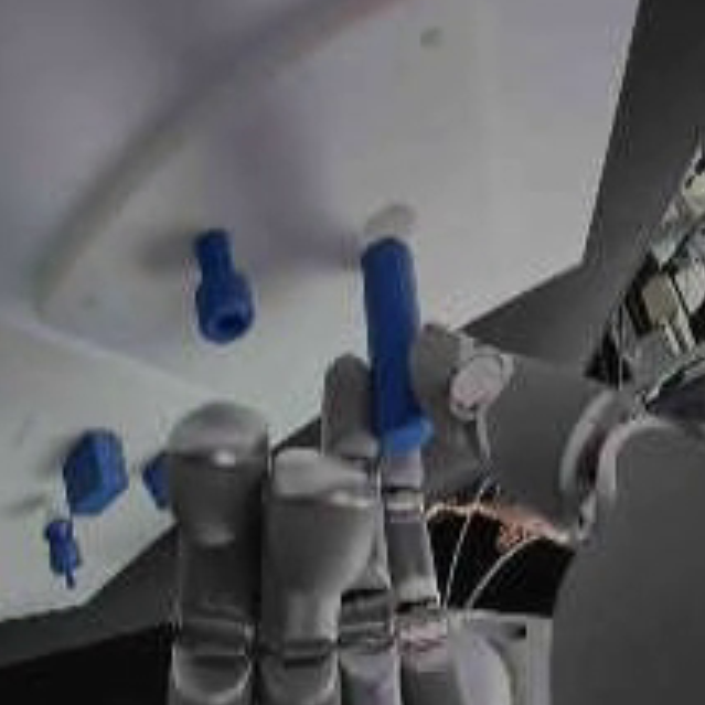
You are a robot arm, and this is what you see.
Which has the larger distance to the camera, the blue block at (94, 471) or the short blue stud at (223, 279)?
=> the blue block
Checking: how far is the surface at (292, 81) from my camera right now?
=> 9.0 centimeters
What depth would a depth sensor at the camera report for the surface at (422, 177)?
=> 12.8 centimeters
